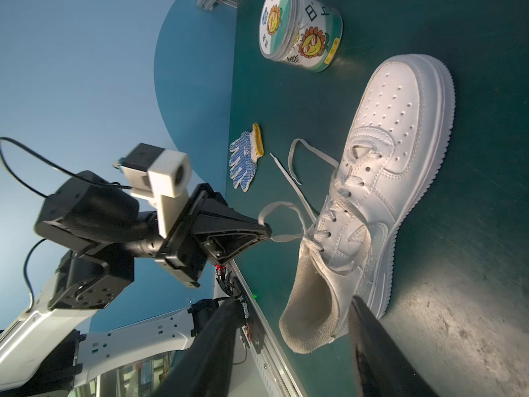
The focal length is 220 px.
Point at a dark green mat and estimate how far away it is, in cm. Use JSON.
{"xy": [501, 206], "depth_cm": 17.0}
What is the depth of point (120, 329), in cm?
43.9
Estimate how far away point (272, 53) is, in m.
0.286
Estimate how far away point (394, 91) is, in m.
0.183
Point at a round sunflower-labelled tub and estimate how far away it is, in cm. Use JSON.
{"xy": [300, 34], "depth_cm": 26.9}
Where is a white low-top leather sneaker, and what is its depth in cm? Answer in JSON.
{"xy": [390, 164], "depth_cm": 18.1}
